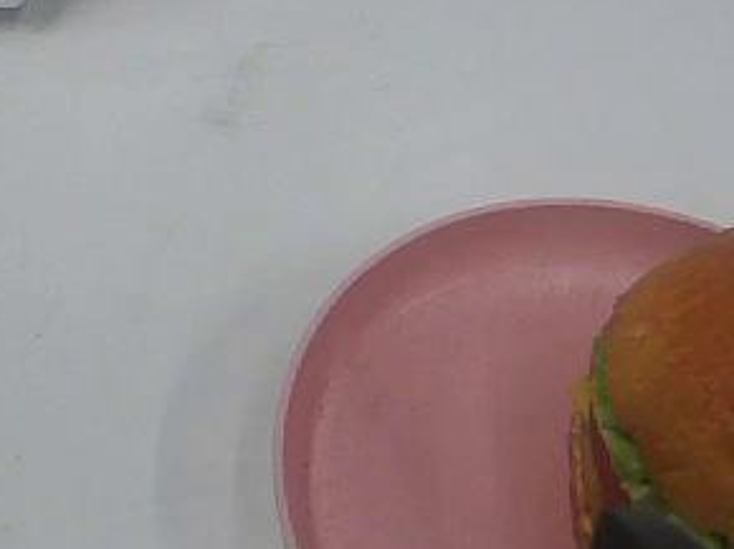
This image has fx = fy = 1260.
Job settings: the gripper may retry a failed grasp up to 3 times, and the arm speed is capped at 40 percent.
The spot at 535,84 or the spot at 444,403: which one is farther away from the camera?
The spot at 535,84.

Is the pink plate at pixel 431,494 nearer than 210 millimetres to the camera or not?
No.

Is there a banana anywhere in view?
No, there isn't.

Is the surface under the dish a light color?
Yes, the surface is a whitish light grey.

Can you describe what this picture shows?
A round pink plate sits on a pale surface, with what looks like a burger at the right edge of the view and a dark object at the bottom.

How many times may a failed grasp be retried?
A failed grasp may be retried up to 3 times.

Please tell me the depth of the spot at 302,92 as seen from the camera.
514 millimetres.

